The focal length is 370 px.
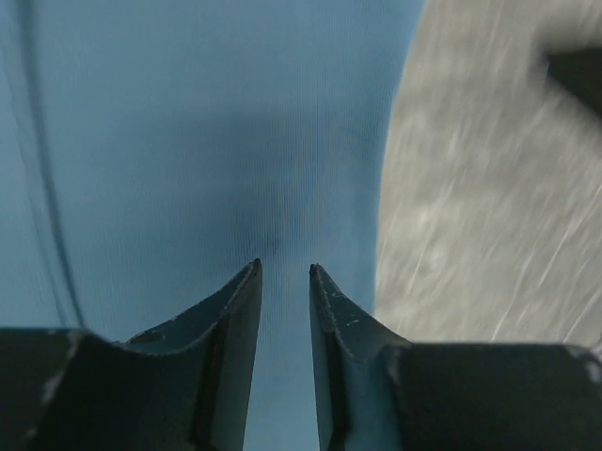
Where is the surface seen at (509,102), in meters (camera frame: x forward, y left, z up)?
(0.291, -0.168, 0.100)

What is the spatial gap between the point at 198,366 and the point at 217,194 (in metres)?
0.134

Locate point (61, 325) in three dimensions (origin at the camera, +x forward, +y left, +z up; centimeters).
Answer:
(16.4, 10.7, -4.4)

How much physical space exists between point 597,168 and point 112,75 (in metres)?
0.466

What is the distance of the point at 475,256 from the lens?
0.313m

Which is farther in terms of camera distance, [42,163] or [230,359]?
[42,163]

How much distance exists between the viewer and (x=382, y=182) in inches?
9.52

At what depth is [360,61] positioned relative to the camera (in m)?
0.213

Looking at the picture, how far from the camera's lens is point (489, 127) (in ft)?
0.935

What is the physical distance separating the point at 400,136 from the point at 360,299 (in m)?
0.113

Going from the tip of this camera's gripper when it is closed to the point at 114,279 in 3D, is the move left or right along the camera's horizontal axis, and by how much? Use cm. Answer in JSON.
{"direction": "left", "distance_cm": 8.1}

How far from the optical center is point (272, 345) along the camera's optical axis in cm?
22.6

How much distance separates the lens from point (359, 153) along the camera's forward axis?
0.745 feet

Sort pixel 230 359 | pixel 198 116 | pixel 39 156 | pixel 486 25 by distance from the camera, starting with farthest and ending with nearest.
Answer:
1. pixel 486 25
2. pixel 198 116
3. pixel 39 156
4. pixel 230 359

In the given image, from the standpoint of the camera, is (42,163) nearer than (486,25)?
Yes

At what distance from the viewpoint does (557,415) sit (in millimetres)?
30

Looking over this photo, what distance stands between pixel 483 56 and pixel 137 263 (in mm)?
269

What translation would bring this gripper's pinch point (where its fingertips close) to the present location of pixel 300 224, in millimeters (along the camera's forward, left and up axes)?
(67, -6, 20)

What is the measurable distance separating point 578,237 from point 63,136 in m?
0.482

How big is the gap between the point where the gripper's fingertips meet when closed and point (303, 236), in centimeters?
7.2

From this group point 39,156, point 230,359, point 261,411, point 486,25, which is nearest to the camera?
point 230,359

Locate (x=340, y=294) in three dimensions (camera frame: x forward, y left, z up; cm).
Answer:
(10.7, -1.2, -1.9)

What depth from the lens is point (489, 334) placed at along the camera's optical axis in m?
0.355

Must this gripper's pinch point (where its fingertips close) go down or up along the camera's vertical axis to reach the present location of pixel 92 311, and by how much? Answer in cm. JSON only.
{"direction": "down", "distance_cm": 2.1}

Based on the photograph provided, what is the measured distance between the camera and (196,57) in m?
0.168
